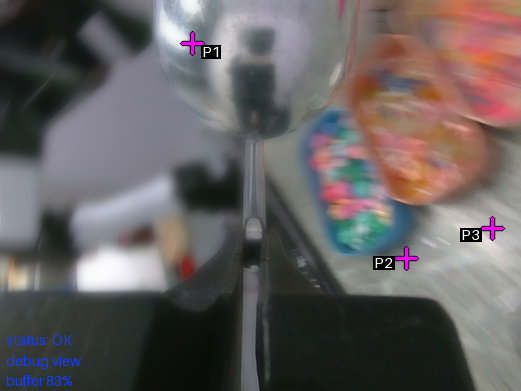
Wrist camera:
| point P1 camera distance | 100 mm. |
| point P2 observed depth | 364 mm. |
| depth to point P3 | 294 mm. |
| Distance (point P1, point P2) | 343 mm. |
